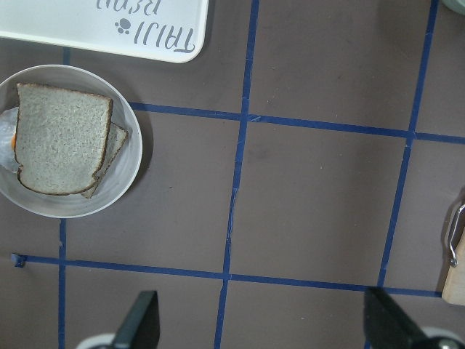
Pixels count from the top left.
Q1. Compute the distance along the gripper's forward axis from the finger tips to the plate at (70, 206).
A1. Roughly 311 mm ahead of the tips.

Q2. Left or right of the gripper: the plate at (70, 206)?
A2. From what I can see, left.

